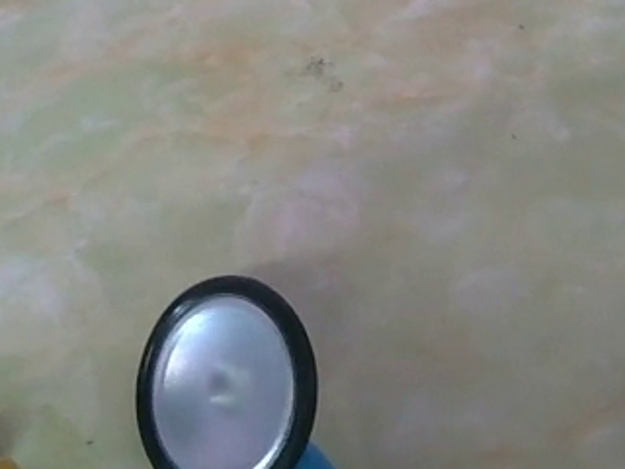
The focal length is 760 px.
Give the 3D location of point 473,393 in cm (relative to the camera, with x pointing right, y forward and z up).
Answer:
(3.5, 16.5, -3.4)

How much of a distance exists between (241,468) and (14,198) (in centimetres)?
11.7

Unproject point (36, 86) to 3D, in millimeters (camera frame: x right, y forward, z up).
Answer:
(-90, 256, 48)

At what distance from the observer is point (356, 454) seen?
16.1cm

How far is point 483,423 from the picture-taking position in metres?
0.16

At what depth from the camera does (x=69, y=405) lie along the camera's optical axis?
18.1 cm

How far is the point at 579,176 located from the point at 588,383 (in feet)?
0.20

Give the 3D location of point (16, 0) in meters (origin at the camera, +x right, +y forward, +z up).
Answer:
(-0.109, 0.290, 0.087)

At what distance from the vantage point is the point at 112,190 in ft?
0.72

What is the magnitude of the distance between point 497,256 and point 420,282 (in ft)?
0.07

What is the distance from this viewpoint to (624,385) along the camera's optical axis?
0.16m

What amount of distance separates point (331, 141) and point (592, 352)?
9.4 centimetres

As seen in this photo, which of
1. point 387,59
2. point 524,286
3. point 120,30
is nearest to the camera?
point 524,286

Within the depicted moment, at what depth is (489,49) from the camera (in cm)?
23.1

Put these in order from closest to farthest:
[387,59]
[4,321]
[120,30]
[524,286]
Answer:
[524,286] < [4,321] < [387,59] < [120,30]

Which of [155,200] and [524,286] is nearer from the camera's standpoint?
[524,286]

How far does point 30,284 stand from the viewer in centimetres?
20.5

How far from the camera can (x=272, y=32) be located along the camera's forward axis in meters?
0.25

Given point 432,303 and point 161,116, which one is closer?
point 432,303

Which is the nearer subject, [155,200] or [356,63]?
[155,200]

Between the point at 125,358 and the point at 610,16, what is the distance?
0.579 ft

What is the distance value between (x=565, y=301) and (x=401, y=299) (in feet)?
0.13

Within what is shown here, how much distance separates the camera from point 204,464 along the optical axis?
0.510ft
